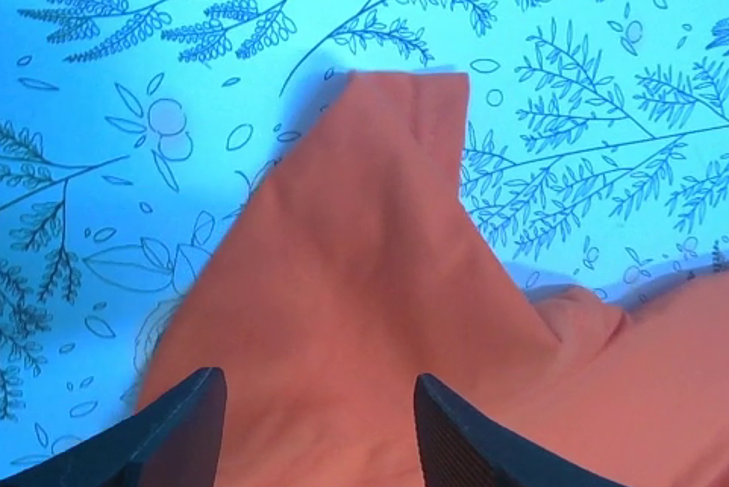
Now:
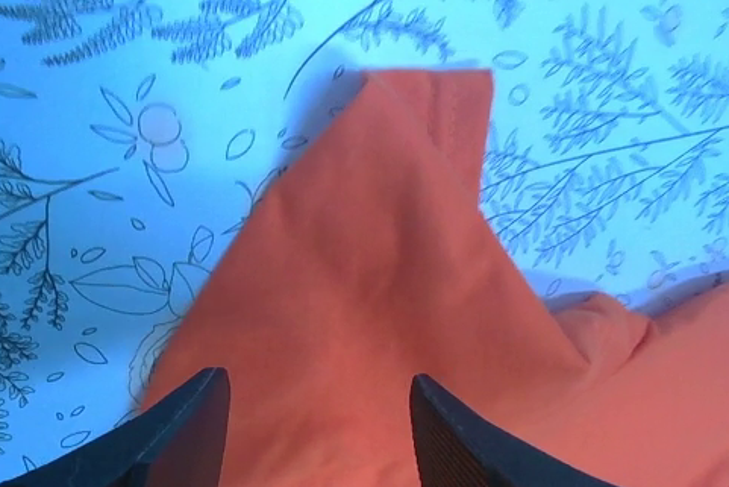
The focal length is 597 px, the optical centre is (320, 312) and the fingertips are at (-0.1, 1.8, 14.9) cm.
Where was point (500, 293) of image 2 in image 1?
[483, 283]
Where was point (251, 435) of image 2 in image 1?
[247, 410]
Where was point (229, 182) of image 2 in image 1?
[229, 171]
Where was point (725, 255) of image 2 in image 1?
[696, 254]
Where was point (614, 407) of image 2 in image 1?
[594, 396]
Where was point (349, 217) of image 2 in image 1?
[338, 205]
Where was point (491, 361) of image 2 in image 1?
[472, 345]
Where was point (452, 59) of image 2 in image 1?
[432, 64]
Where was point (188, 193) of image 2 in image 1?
[192, 180]
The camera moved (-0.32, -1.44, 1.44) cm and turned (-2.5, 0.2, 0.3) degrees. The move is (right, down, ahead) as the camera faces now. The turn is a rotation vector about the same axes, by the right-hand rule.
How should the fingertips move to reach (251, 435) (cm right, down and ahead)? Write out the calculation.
Same point in image 1: (247, 410)
Lens distortion: small
Without the rotation = (247, 410) rotated by (2.5, -0.2, -0.3) degrees = (246, 384)
Shift in y = 384 - 435 = -51 px
Pixels from centre = 384 - 312 = 72 px
Depth = (focal length * move down - pixels from centre * move ahead) / shift = (597 * (-1.44) - 72 * 1.44) / (-51) = (-859.68 - 103.68) / (-51) = -963.36 / (-51) = 18.9 cm
Right of the camera = (x - centre x) * depth / focal length = (251 - 320) * 18.9 / 597 = -2.2 cm
Down from the camera = (y - centre y) * depth / focal length = (435 - 312) * 18.9 / 597 = 3.9 cm
Offset = (right, down, depth) - fingertips = (-2.2, 3.9, 18.9) - (-0.1, 1.8, 14.9) = (-2.1, 2.1, 4.0) cm
Would closing now pinch that exact spot? no
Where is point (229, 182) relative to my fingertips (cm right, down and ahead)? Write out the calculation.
Same point in image 1: (229, 171)
Lens distortion: small
Without the rotation = (229, 171) rotated by (2.5, -0.2, -0.3) degrees = (225, 144)
Shift in y = 144 - 182 = -38 px
Pixels from centre = 144 - 312 = -168 px
Depth = (focal length * move down - pixels from centre * move ahead) / shift = (597 * (-1.44) - (-168) * 1.44) / (-38) = (-859.68 - (-241.92)) / (-38) = -617.76 / (-38) = 16.3 cm
Right of the camera = (x - centre x) * depth / focal length = (229 - 320) * 16.3 / 597 = -2.5 cm
Down from the camera = (y - centre y) * depth / focal length = (182 - 312) * 16.3 / 597 = -3.5 cm
Offset = (right, down, depth) - fingertips = (-2.5, -3.5, 16.3) - (-0.1, 1.8, 14.9) = (-2.4, -5.3, 1.4) cm
Would closing now pinch that exact spot? no
